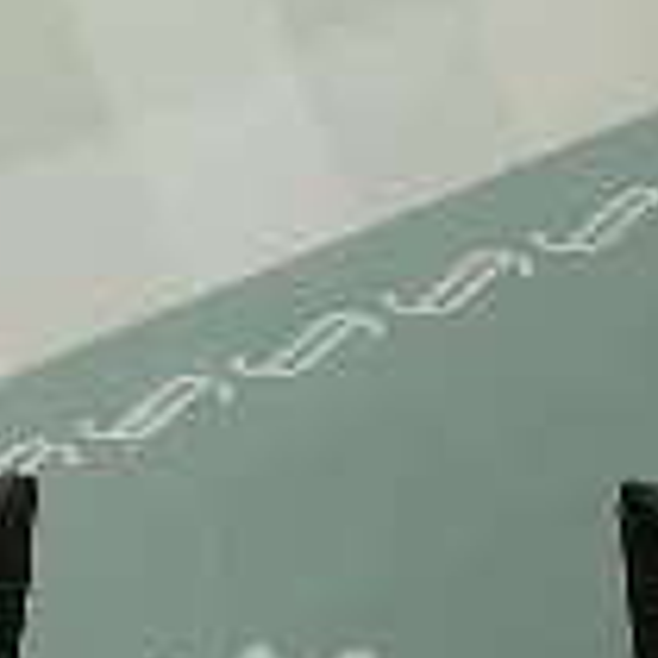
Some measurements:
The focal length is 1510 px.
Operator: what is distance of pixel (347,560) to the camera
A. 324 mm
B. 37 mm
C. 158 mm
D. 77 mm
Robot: A
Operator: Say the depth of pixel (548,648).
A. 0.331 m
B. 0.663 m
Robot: A
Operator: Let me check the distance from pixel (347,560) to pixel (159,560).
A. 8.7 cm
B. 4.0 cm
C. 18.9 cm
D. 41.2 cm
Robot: B
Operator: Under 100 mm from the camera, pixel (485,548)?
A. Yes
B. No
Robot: B
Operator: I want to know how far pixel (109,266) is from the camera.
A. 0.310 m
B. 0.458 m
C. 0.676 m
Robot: A
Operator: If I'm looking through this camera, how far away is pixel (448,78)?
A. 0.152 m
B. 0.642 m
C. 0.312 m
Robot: C
